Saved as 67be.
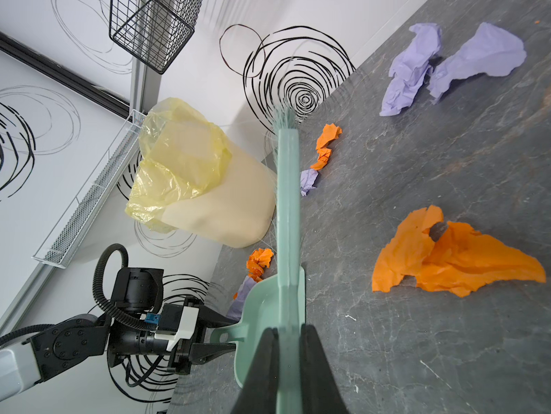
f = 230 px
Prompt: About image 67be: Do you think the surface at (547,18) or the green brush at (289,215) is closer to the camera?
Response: Looks like the green brush at (289,215).

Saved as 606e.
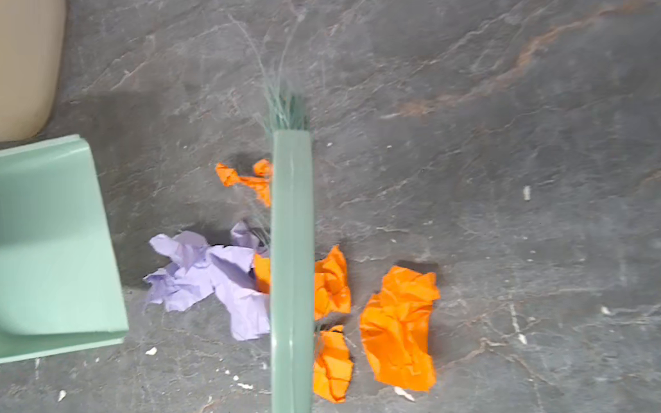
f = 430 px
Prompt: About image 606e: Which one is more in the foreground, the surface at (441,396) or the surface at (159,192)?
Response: I'd say the surface at (441,396).

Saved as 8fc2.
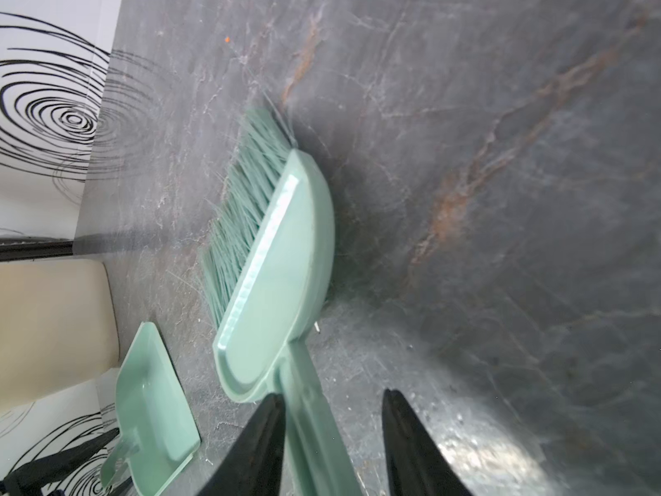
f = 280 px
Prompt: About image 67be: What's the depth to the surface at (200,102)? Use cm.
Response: Close to 74 centimeters.

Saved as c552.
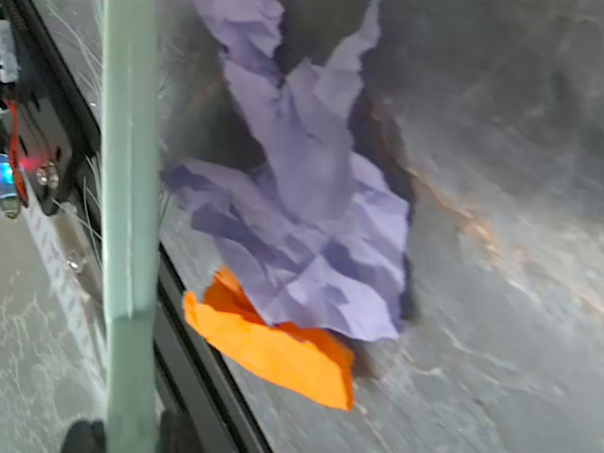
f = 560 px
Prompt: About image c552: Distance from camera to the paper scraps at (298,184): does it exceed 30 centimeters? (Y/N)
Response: N

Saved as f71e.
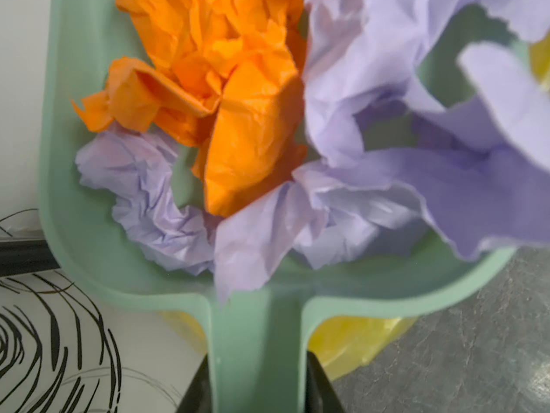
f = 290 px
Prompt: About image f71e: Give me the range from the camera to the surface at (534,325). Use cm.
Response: Depth: 32 centimeters.

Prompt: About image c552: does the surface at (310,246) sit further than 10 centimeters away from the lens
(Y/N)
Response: Y

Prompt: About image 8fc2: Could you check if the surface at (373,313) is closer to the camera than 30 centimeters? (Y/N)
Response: Y

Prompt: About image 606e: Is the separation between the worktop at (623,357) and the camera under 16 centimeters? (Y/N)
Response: N

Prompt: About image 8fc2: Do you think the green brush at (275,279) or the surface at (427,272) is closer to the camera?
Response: The closer one is the surface at (427,272).

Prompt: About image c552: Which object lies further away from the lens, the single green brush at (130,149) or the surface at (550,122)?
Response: That's the surface at (550,122).

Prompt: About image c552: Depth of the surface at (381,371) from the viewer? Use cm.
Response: Close to 19 centimeters.

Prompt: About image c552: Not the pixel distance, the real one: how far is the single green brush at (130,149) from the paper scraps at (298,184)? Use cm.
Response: Just about 10 centimeters.

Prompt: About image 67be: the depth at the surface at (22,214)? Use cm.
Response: The surface at (22,214) sits about 62 centimeters away.

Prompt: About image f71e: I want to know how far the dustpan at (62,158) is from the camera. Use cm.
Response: I'd estimate 9 centimeters.

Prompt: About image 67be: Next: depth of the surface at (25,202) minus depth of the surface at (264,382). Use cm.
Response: I'd say 56 centimeters.

